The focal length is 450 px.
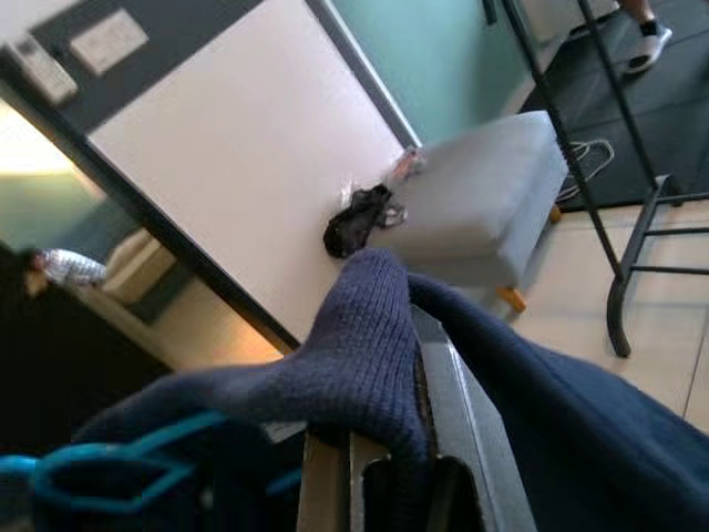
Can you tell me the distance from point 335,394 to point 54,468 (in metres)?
0.102

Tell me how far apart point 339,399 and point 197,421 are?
0.186 ft

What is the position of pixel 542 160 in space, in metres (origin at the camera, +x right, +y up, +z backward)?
(0.454, 0.236, -1.086)

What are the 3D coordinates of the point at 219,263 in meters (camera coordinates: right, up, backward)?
(-0.348, -0.014, -1.162)

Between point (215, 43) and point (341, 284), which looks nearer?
point (341, 284)

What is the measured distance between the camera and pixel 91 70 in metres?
0.978

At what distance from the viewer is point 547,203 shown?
44.76 inches

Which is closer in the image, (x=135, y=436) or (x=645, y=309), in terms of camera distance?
(x=135, y=436)

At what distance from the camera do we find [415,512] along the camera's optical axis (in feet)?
0.198

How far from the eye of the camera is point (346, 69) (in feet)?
4.541

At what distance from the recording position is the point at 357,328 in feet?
0.235

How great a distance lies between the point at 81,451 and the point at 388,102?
1474 millimetres

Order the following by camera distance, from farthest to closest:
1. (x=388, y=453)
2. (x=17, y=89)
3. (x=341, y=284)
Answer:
(x=17, y=89)
(x=341, y=284)
(x=388, y=453)

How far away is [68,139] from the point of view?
0.960 meters

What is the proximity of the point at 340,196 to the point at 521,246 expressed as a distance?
0.553m

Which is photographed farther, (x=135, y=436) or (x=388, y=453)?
(x=135, y=436)

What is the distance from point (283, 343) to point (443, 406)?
4.047 ft

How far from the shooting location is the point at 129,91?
102.3 centimetres

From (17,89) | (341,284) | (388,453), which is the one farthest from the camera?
(17,89)

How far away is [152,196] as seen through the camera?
1.070 metres

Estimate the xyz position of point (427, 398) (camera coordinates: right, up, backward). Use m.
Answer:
(0.011, -0.021, -0.067)

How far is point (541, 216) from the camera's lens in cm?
110.3
